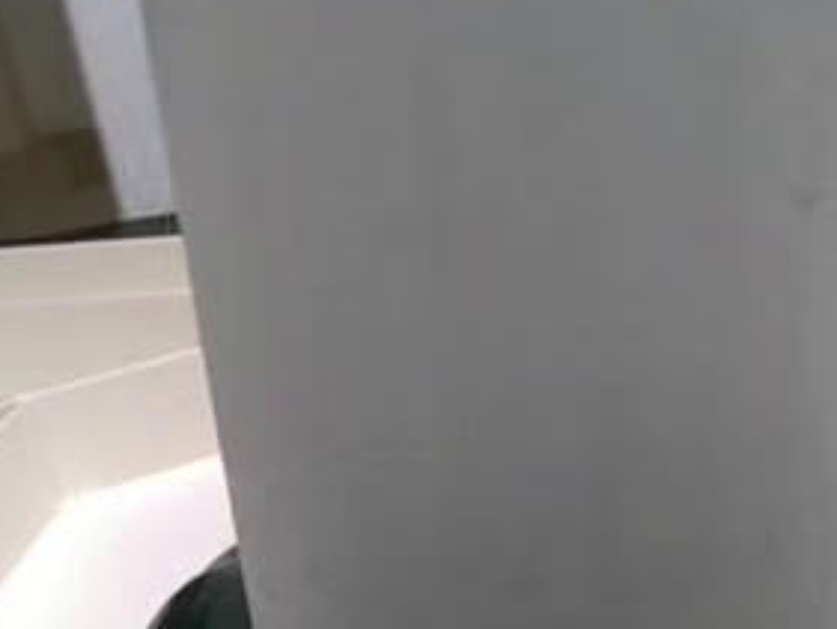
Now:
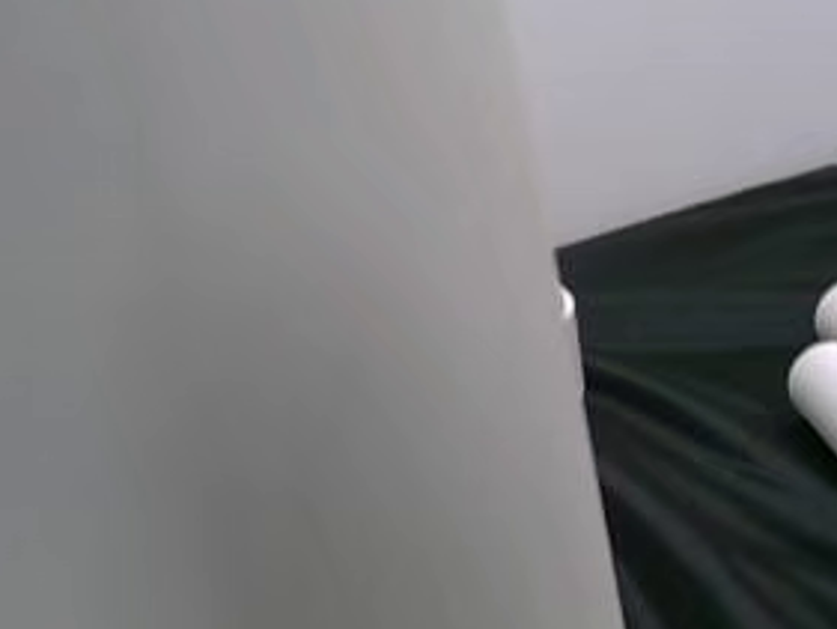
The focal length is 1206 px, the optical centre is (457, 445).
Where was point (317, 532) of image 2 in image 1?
out of view
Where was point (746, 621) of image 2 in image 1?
out of view
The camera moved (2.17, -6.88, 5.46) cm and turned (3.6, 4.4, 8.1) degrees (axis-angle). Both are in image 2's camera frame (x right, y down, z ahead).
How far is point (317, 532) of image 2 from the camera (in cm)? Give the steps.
Same point in image 1: out of view, so can't triangulate
Depth ≈ 5.8 cm
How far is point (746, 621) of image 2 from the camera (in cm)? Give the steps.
Same point in image 1: out of view, so can't triangulate
Depth ≈ 29.0 cm
